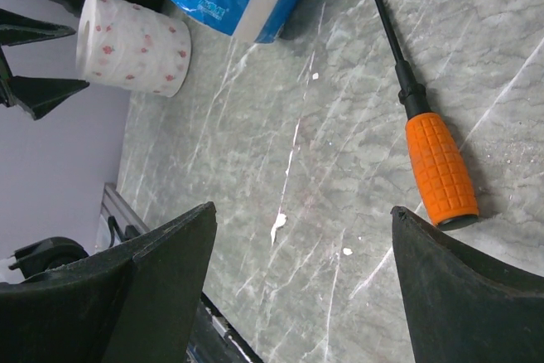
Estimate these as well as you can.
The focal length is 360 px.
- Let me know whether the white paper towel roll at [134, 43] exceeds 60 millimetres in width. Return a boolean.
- True
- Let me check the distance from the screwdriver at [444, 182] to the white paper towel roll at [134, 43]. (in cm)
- 41.0 centimetres
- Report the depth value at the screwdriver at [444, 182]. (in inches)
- 7.2 inches
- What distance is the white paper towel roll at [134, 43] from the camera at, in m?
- 0.432 metres
